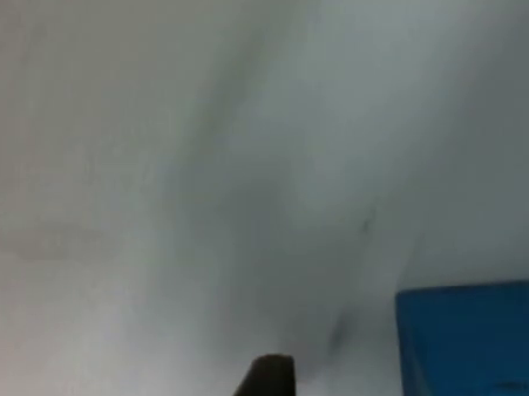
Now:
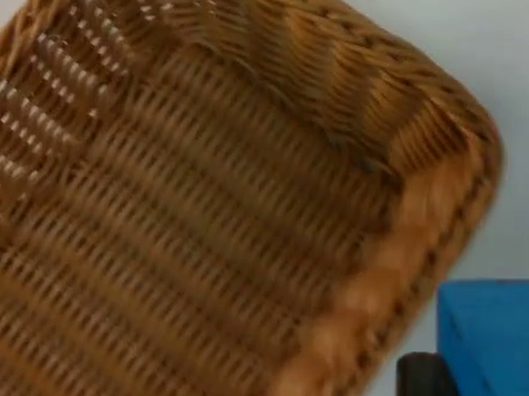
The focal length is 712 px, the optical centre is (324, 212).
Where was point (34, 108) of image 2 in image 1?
out of view
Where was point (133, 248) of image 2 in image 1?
out of view
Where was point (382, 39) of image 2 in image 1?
out of view
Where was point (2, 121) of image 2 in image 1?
out of view
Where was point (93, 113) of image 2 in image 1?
out of view
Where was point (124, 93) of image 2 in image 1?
out of view
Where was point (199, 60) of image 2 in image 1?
out of view
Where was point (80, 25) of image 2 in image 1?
out of view
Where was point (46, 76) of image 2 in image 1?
out of view
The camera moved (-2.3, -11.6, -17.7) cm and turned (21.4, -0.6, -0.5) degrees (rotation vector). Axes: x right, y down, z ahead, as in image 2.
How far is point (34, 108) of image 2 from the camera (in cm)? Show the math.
Match in image 1: out of view, so can't triangulate
Depth by eye ≈ 30.6 cm
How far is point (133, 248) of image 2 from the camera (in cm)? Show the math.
Match in image 1: out of view, so can't triangulate
Depth by eye ≈ 32.1 cm
